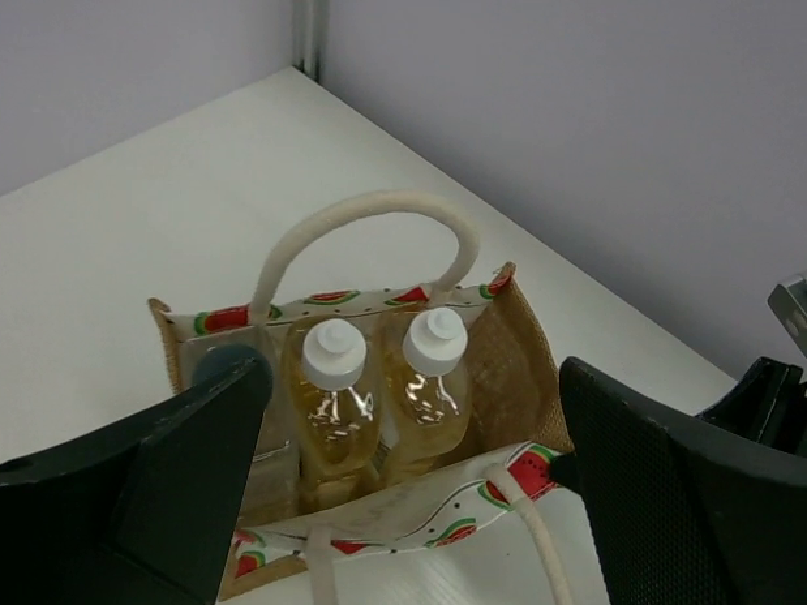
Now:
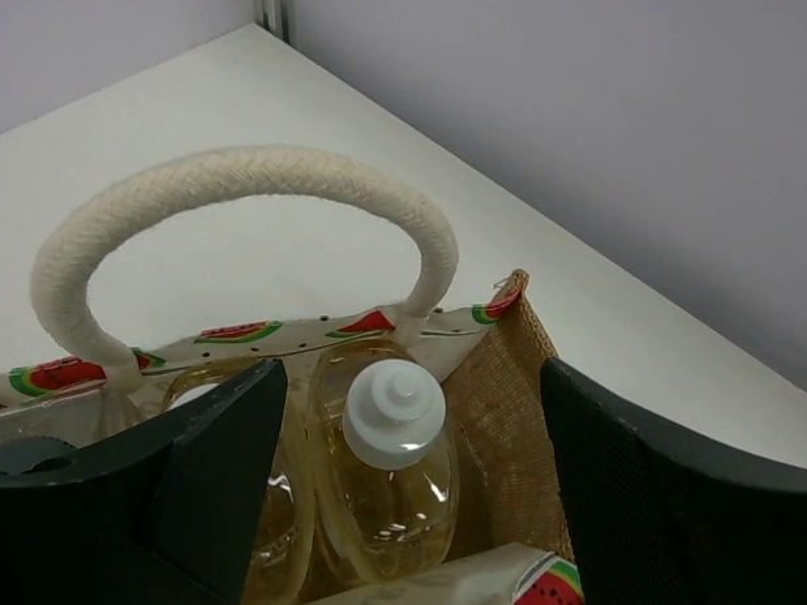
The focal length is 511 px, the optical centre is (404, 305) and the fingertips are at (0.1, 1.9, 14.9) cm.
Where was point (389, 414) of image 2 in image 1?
[437, 334]
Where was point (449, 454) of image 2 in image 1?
[465, 379]
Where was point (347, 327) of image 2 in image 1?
[398, 298]
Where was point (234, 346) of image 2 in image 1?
[326, 307]
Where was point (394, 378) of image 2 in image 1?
[439, 317]
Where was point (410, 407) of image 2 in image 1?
[449, 330]
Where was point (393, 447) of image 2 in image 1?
[438, 358]
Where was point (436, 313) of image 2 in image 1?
[456, 289]
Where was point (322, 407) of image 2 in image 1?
[384, 345]
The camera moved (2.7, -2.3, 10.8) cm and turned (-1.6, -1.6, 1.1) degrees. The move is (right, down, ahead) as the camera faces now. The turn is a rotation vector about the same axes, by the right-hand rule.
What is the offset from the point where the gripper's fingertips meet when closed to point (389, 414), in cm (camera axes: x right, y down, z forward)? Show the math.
Same point in image 1: (437, 334)
Lens distortion: small
Corrected for the turn = (437, 334) rotated by (1.6, 1.6, -1.1) degrees = (452, 319)
Shift in y = 319 - 414 = -95 px
Pixels from centre = 319 - 305 = 14 px
Depth = (focal length × move down - pixels from centre × move ahead) / shift = (511 × (-2.3) - 14 × 10.8) / (-95) = (-1175.3 - 151.2) / (-95) = -1326.5 / (-95) = 14.0 cm
Right of the camera = (x - centre x) × depth / focal length = (389 - 404) × 14.0 / 511 = -0.4 cm
Down from the camera = (y - centre y) × depth / focal length = (414 - 305) × 14.0 / 511 = 3.0 cm
Offset = (right, down, depth) - fingertips = (-0.4, 3.0, 14.0) - (0.1, 1.9, 14.9) = (-0.5, 1.1, -0.9) cm
Between the fingers? yes
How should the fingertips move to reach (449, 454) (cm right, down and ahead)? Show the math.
Same point in image 1: (465, 379)
Lens distortion: small
Corrected for the turn = (465, 379) rotated by (1.6, 1.6, -1.1) degrees = (481, 363)
Shift in y = 363 - 454 = -91 px
Pixels from centre = 363 - 305 = 58 px
Depth = (focal length × move down - pixels from centre × move ahead) / shift = (511 × (-2.3) - 58 × 10.8) / (-91) = (-1175.3 - 626.4) / (-91) = -1801.7 / (-91) = 19.8 cm
Right of the camera = (x - centre x) × depth / focal length = (449 - 404) × 19.8 / 511 = 1.7 cm
Down from the camera = (y - centre y) × depth / focal length = (454 - 305) × 19.8 / 511 = 5.8 cm
Offset = (right, down, depth) - fingertips = (1.7, 5.8, 19.8) - (0.1, 1.9, 14.9) = (1.6, 3.9, 4.9) cm
Between the fingers? no
